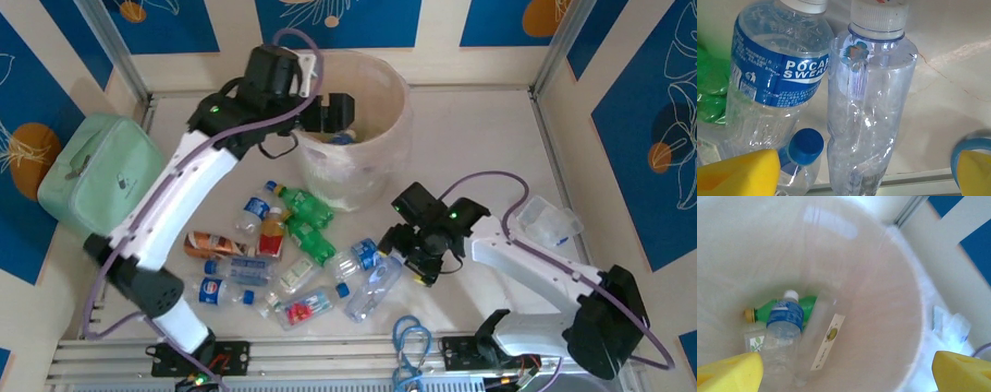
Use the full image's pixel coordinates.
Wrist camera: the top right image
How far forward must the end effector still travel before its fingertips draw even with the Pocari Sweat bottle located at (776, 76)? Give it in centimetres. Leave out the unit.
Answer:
5.0
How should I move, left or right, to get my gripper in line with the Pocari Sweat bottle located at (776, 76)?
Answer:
left
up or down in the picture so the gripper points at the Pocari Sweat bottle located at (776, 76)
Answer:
up
